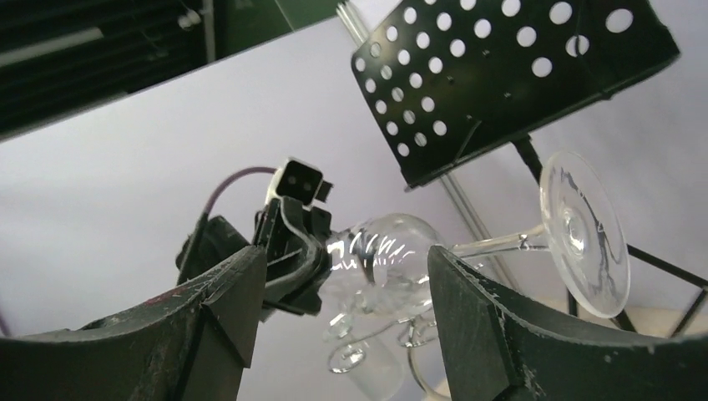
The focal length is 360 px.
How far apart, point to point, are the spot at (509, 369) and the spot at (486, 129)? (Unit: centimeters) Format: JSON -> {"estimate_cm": 49.5}
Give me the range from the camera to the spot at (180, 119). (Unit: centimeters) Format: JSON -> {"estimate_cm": 80.9}
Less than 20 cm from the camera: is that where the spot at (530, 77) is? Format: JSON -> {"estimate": false}
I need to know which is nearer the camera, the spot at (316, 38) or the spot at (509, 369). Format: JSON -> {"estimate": "spot at (509, 369)"}
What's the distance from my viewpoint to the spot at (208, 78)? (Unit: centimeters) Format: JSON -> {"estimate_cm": 84.4}
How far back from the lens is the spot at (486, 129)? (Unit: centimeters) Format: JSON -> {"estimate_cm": 52.0}
